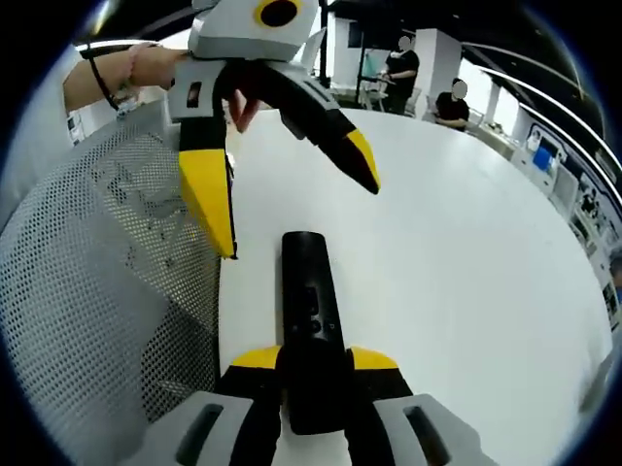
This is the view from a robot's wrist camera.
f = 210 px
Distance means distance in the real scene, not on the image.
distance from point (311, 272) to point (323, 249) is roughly 0.025 metres
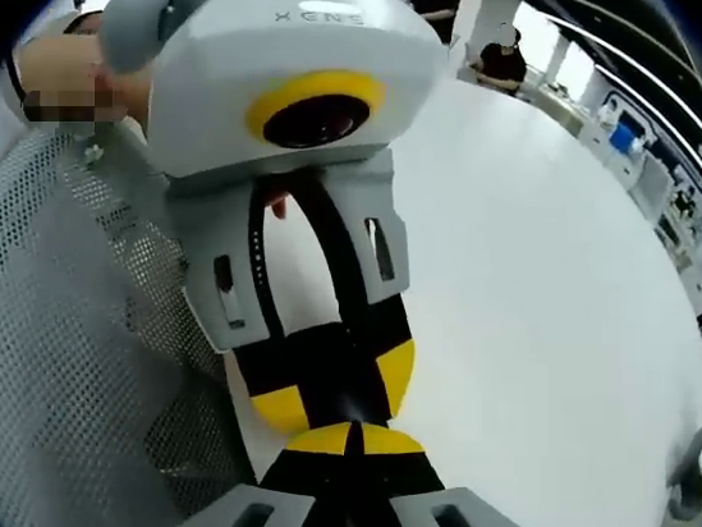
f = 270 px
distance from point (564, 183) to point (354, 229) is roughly 0.486 metres
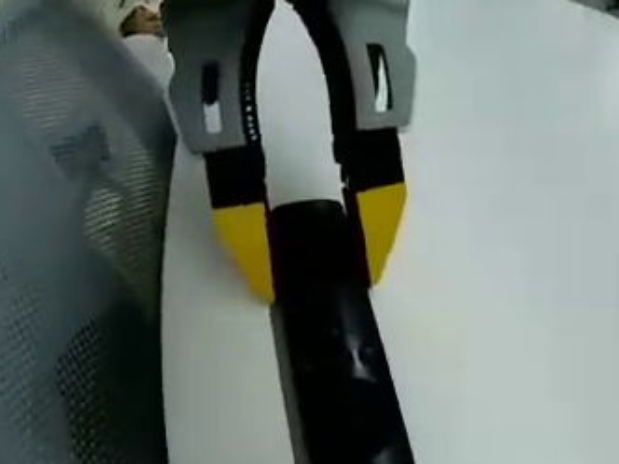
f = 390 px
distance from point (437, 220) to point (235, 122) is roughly 0.119 metres
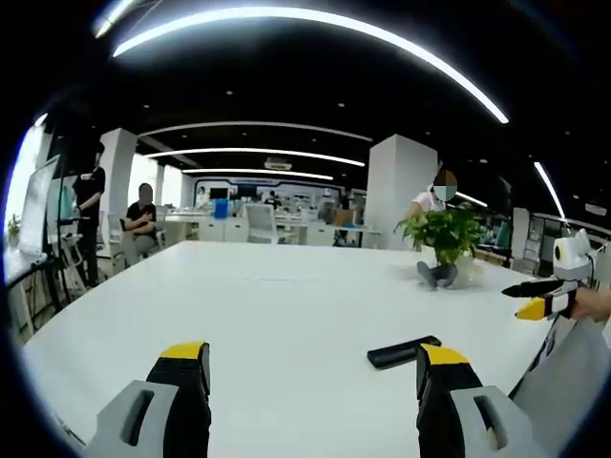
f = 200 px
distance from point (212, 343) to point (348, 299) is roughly 0.356 metres
